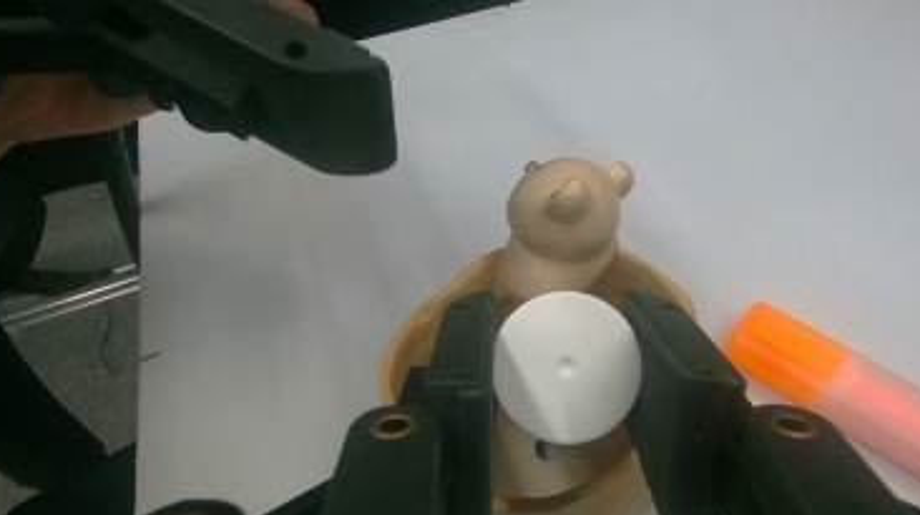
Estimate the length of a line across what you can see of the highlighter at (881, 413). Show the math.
Physical size ~ 2.6 cm
Endpoints: (864, 445), (902, 377)
Size in pixels = sqrt((902 - 864)**2 + (445 - 377)**2) = 78 px
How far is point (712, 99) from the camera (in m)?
0.31
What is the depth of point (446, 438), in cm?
7.2
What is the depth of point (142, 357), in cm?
22.7
